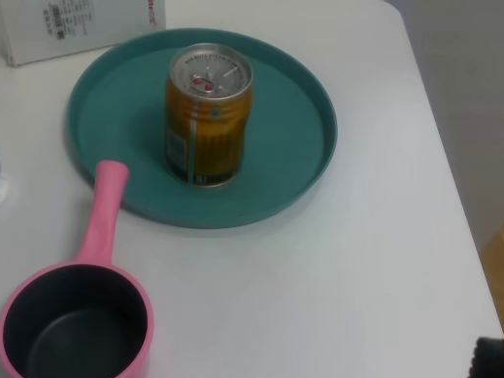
Give your best guess for how wide the can is. Report lengths in mm. Return JSON.

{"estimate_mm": 60}

Which has the lower depth value, the plate or the can? Return JSON.

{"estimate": "can"}

Give me the longest visible dimension of the can. Report lengths in mm. Return JSON.

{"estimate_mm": 107}

In three-dimensional space, how far apart are the can at pixel (208, 116) and the pan at pixel (78, 340), in mm? Return JSON.

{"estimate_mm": 175}

For this image, determine the depth of the pan. Report lengths in mm. Return JSON.

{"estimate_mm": 382}

